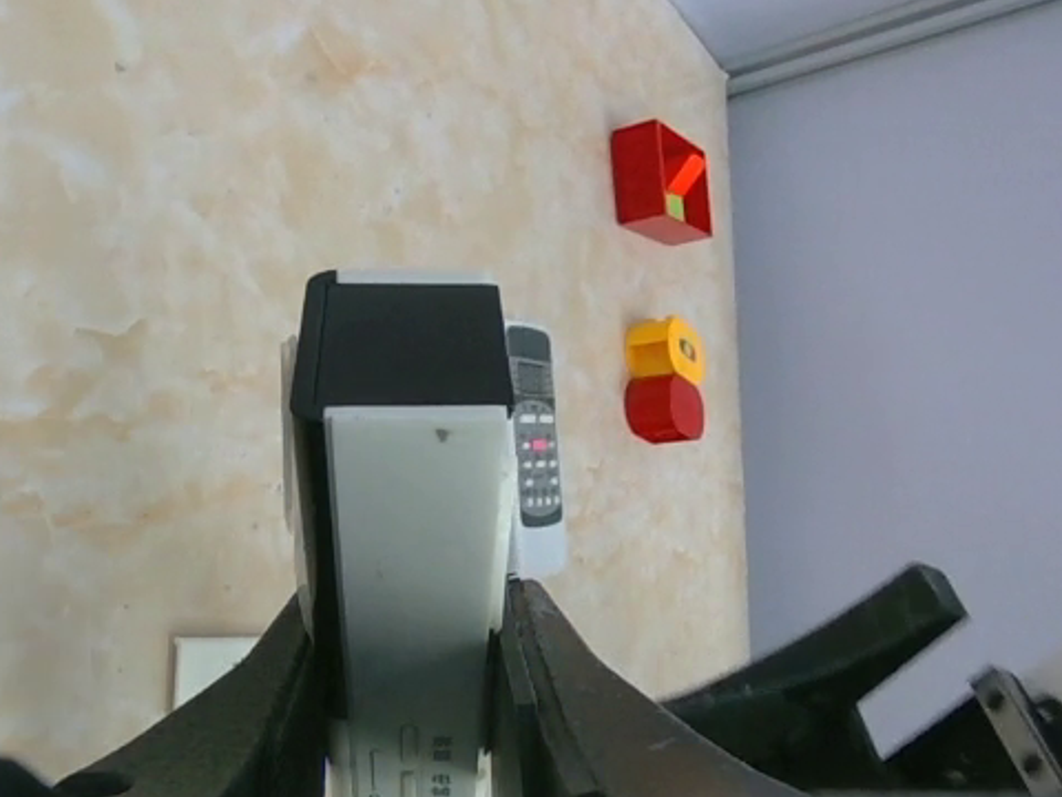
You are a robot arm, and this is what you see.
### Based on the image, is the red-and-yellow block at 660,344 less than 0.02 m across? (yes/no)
No

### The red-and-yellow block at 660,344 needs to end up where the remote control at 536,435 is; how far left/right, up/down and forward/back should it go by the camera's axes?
Left: 0.097 m, down: 0.066 m and back: 0.133 m

